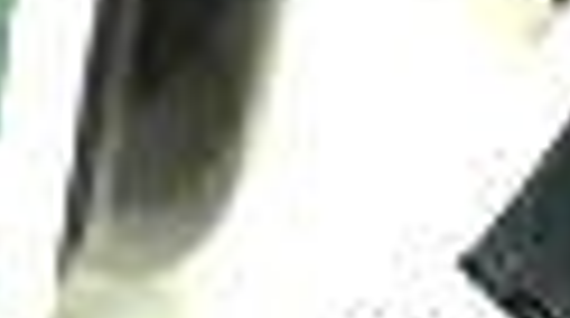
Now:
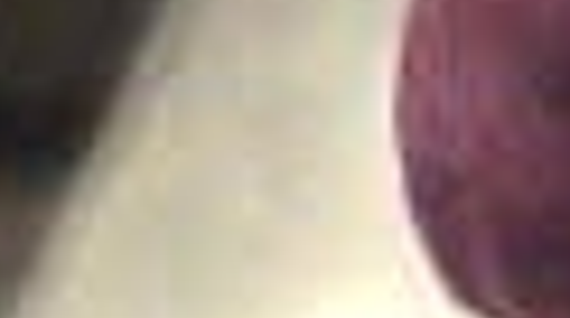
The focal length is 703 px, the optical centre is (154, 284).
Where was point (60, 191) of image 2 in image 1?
out of view
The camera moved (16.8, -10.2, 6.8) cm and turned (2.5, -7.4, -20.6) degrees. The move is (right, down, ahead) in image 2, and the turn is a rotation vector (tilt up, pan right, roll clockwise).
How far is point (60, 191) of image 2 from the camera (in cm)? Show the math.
In image 1: out of view, so can't triangulate
Depth by eye ≈ 18.0 cm
